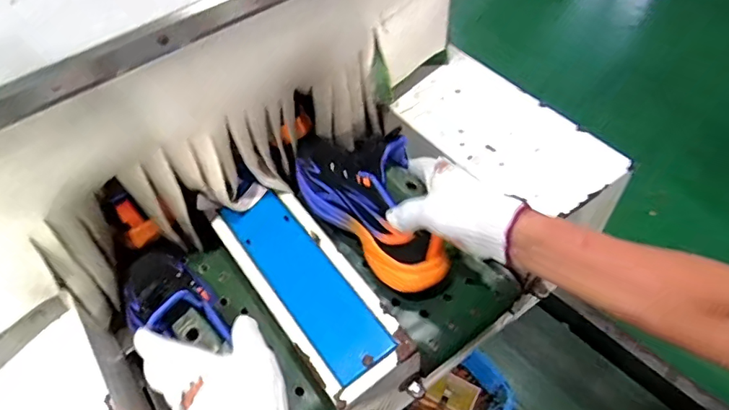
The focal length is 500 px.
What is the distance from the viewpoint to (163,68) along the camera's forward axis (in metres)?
0.483

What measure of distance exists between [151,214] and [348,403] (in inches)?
12.27

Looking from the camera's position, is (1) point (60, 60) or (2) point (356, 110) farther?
(2) point (356, 110)

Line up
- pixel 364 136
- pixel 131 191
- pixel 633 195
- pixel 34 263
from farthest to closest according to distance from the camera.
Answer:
1. pixel 633 195
2. pixel 364 136
3. pixel 131 191
4. pixel 34 263

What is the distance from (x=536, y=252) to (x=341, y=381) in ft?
0.739

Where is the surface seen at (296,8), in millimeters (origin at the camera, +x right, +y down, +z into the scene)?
(-71, -206, 525)

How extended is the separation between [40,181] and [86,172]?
0.132ft

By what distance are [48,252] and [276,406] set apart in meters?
0.288

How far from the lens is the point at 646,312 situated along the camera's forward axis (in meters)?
0.424

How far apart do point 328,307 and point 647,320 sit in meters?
0.305

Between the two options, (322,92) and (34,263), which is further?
(322,92)

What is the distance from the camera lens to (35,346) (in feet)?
1.616

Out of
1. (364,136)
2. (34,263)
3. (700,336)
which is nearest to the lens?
(700,336)

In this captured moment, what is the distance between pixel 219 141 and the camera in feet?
1.849

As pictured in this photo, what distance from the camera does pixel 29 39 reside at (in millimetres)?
428

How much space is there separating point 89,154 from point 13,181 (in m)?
0.068

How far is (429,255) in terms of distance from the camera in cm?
54.5

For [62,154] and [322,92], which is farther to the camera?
[322,92]

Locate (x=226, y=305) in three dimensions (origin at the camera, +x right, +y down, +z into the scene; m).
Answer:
(-0.167, 0.121, 0.603)

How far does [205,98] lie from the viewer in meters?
0.523

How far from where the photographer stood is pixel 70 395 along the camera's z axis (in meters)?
0.458

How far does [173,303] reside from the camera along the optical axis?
0.468 m

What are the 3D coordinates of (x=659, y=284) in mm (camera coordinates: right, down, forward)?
(247, 67, 419)
